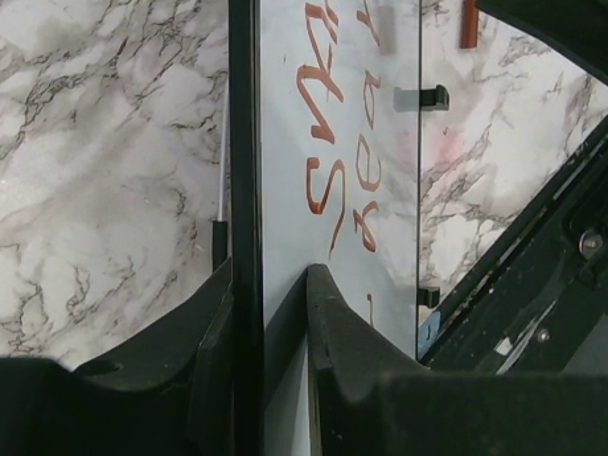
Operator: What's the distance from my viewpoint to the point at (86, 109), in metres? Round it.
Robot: 0.31 metres.
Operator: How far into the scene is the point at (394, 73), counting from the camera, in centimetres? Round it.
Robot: 27 centimetres.
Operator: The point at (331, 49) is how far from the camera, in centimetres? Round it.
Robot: 16 centimetres.
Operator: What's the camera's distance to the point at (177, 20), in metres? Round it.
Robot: 0.32 metres.
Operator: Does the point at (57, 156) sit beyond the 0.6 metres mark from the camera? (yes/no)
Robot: No.
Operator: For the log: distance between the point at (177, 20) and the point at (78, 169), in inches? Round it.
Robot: 4 inches.
